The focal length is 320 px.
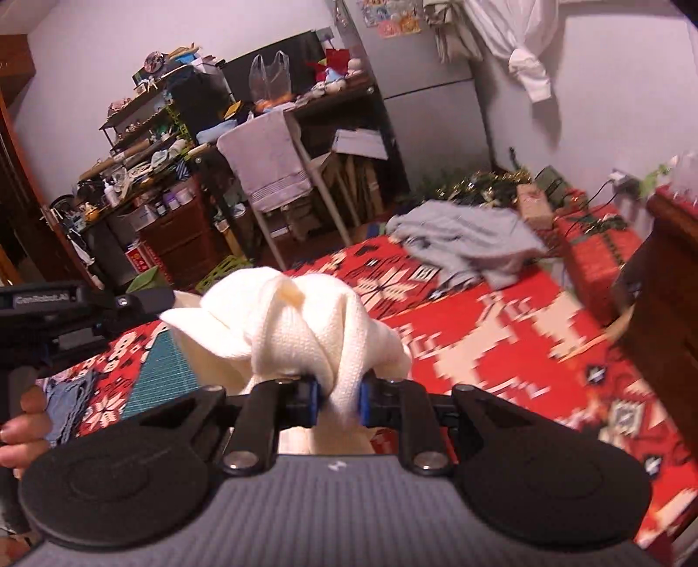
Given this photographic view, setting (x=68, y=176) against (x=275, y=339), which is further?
(x=68, y=176)

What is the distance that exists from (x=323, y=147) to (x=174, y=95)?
0.87 m

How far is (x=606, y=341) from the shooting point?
8.19 inches

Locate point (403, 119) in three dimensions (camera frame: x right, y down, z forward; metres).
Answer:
(0.321, -0.797, 1.372)

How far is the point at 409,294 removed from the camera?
0.38 meters

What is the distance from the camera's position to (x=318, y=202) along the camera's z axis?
174.0 cm

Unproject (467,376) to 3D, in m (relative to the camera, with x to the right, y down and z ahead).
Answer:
(0.112, 0.076, 0.253)

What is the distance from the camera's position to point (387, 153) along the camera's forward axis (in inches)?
60.80

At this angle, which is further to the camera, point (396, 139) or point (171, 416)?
point (396, 139)

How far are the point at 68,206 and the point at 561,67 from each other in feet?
9.70

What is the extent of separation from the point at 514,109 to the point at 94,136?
8.543ft

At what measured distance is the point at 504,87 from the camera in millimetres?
1142

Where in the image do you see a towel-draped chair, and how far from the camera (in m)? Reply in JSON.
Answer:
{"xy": [271, 161], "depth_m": 1.143}

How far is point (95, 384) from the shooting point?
1.544ft

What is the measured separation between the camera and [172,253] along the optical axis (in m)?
1.85

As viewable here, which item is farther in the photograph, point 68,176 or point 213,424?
point 68,176

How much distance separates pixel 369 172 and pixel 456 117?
54.8 cm

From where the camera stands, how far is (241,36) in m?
1.46
